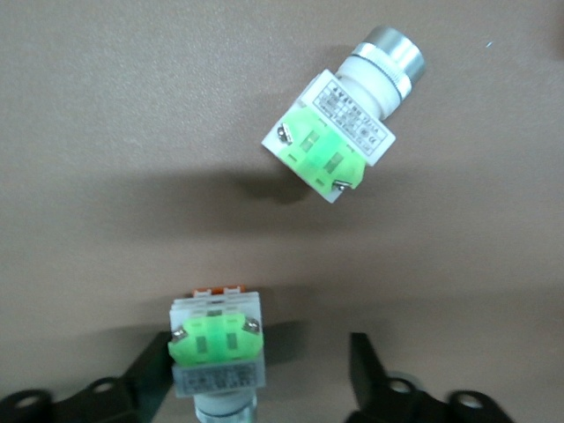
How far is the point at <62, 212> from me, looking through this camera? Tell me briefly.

It's about 0.139 meters away.

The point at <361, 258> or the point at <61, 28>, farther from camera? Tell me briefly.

The point at <361, 258>.

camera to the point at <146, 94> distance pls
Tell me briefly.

Its depth is about 0.133 meters.

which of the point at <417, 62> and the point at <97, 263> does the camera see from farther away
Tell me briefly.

I'd go with the point at <97, 263>.

